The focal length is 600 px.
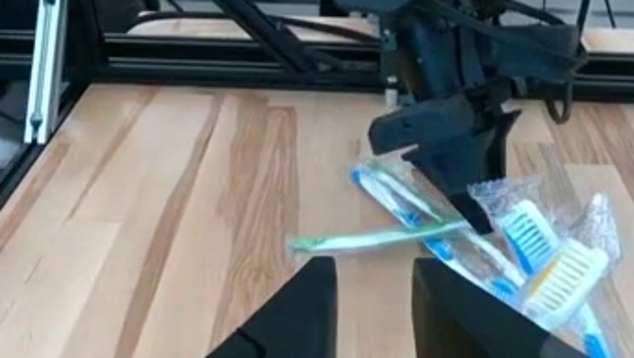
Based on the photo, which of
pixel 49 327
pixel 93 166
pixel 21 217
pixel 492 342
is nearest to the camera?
pixel 492 342

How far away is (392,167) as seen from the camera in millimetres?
505

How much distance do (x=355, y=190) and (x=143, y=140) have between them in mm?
197

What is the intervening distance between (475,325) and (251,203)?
403 mm

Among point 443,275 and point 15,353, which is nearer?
point 443,275

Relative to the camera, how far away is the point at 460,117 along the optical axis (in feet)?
1.07

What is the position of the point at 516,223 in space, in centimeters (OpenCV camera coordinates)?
(7.7, 1.7, 23.3)

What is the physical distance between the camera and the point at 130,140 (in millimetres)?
536

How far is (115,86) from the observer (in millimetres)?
608

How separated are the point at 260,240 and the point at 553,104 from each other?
12.72 inches

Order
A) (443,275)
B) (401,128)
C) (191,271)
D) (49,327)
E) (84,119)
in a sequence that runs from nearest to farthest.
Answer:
1. (443,275)
2. (401,128)
3. (49,327)
4. (191,271)
5. (84,119)

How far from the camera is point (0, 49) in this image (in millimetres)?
634

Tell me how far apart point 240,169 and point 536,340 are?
443 mm

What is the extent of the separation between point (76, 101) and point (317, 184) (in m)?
0.27

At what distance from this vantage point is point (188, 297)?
395mm

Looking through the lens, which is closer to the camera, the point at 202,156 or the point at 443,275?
the point at 443,275

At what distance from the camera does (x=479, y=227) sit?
422 mm

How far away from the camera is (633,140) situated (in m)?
0.55

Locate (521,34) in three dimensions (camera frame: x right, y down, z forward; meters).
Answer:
(0.122, -0.086, 0.356)

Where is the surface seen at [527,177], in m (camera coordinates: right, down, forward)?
(0.176, -0.002, 0.503)

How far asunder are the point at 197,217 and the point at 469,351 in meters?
0.40

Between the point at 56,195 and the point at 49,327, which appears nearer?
the point at 49,327

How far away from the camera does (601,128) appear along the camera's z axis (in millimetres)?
558
